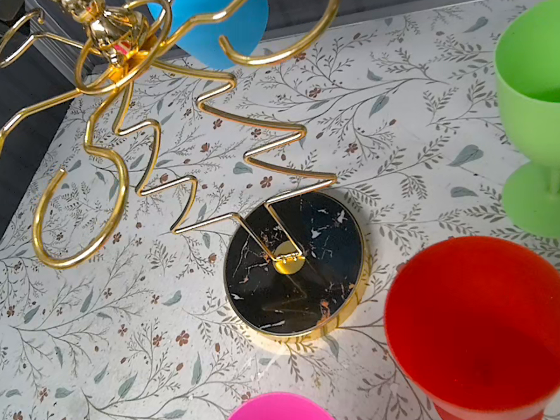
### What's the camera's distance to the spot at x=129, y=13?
21.7cm

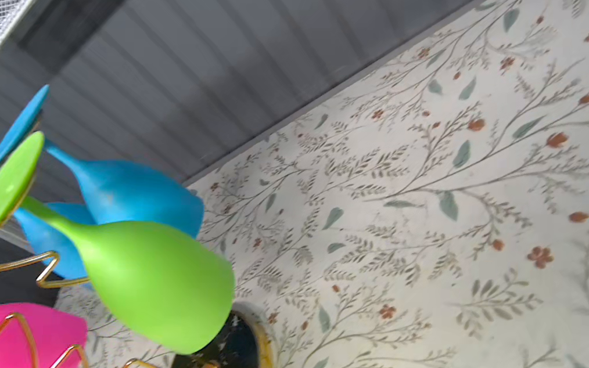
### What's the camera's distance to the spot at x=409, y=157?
45.5cm

